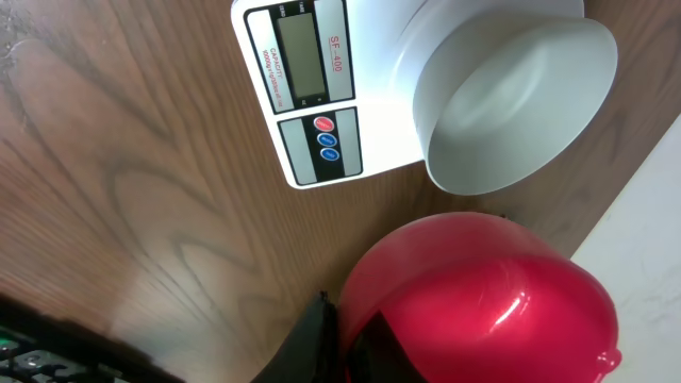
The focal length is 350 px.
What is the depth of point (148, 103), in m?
0.21
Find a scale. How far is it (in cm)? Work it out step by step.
Pixel: (363, 65)
Opposite edges: (258, 97), (604, 97)
Size in the image = 604 - 258 = 346 px
Actual size ~ 21.1 cm
Depth = focal length * actual size / size in the image = 350 * 21.1 / 346 = 21.3 cm
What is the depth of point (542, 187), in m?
0.43
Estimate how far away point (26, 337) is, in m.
0.33
